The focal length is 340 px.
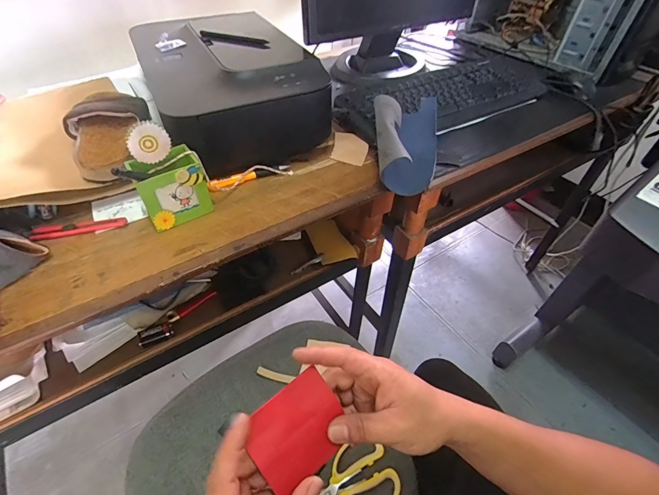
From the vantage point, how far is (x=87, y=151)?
470 mm

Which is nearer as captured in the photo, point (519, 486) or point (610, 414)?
point (519, 486)

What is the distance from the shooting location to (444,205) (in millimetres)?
760

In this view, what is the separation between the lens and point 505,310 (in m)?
1.308

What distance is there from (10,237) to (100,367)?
21.6 cm

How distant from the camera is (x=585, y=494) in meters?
0.294

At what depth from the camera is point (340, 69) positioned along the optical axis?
78.6 cm

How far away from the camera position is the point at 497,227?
5.315ft

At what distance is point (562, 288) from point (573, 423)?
16.27 inches

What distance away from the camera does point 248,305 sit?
557mm

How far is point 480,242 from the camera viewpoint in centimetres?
153.5

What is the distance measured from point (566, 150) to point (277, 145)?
0.809m

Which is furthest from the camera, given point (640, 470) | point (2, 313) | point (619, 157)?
point (619, 157)

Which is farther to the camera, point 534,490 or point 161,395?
point 161,395

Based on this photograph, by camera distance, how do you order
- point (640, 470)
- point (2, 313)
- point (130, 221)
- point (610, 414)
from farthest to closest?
1. point (610, 414)
2. point (130, 221)
3. point (2, 313)
4. point (640, 470)

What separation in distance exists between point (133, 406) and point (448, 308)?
1092 mm

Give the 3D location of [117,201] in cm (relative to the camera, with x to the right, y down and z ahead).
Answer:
(-30.2, -6.6, 48.5)

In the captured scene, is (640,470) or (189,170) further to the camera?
(189,170)

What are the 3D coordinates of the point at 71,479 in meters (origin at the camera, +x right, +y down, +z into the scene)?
(-0.686, 0.618, 0.902)

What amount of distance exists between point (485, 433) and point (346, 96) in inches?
22.19

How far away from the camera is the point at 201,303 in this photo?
558 millimetres

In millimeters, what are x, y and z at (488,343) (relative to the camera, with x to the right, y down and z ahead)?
(541, 327, 1182)

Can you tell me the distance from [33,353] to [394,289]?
666 mm
